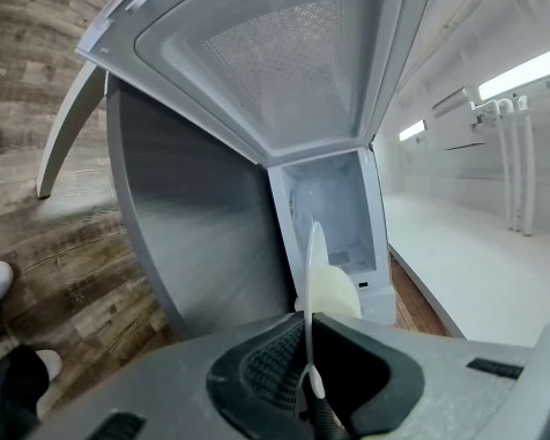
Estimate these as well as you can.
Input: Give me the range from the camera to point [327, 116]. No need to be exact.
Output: 9 in
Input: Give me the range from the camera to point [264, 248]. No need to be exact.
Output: 14 in
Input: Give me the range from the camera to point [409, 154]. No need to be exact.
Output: 134 in
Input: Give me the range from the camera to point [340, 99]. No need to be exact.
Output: 8 in
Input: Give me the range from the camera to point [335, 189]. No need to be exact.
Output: 24 in
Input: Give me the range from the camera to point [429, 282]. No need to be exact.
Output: 33 in
